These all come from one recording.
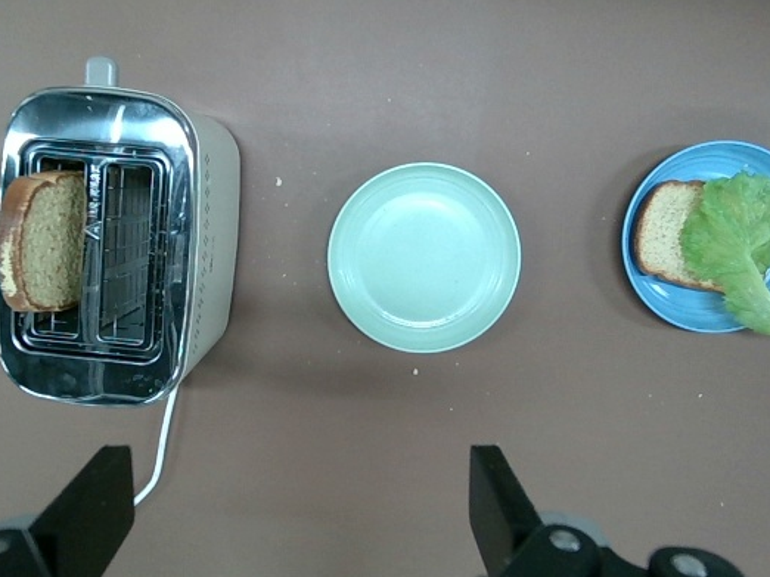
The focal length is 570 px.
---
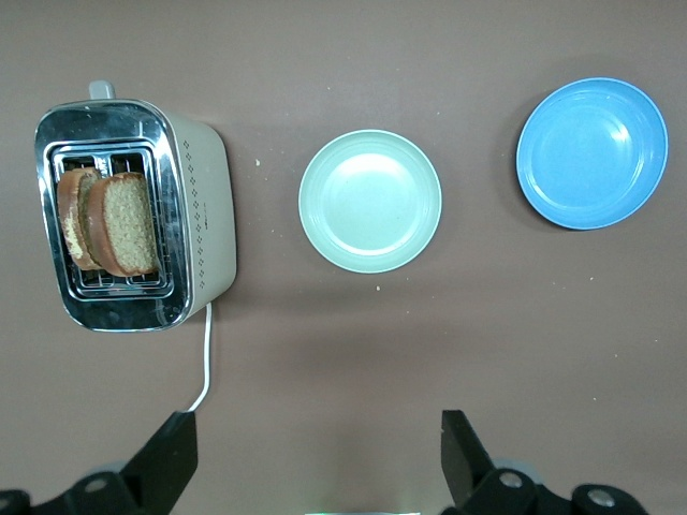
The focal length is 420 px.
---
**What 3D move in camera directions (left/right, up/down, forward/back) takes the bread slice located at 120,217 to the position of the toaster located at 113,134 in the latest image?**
1.3 cm left, 8.6 cm up and 0.9 cm forward

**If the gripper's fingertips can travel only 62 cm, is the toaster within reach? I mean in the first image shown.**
yes

